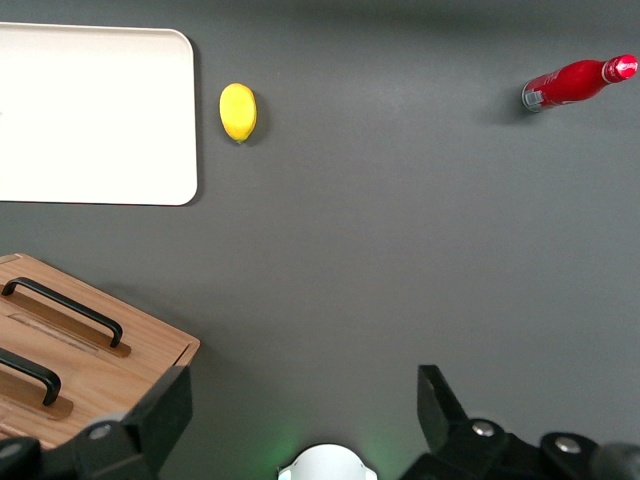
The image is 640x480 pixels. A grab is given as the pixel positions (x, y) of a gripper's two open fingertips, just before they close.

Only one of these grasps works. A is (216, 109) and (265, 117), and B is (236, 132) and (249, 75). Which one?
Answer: A

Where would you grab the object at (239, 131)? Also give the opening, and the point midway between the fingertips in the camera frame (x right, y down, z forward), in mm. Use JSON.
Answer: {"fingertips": [[217, 113], [264, 115]], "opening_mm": 72, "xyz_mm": [-132, -198, 604]}

